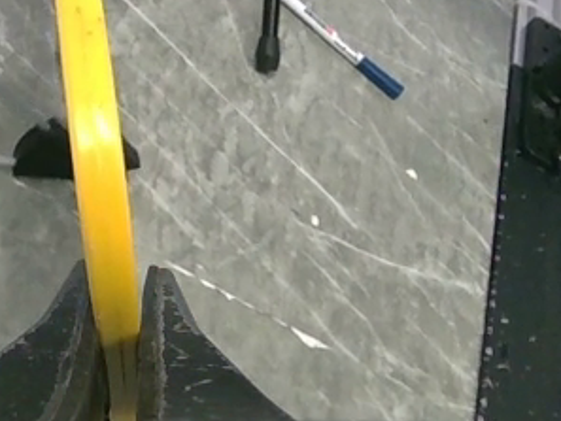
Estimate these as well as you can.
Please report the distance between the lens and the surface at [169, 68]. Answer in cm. 51.5 centimetres.
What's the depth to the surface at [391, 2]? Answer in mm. 685 millimetres.
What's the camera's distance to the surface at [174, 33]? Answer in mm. 538 millimetres.
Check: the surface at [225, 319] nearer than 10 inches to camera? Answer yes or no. No.
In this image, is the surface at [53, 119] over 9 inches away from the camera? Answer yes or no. Yes.
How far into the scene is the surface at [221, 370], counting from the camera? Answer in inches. 3.7 inches.
